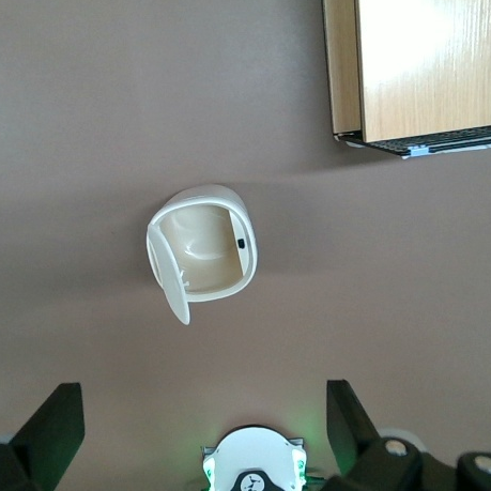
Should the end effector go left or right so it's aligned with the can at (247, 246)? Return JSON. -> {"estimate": "right"}
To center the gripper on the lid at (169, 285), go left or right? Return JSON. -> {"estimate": "left"}
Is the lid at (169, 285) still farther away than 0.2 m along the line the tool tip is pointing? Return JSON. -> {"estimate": true}
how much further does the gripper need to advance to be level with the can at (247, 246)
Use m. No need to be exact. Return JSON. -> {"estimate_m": 0.35}
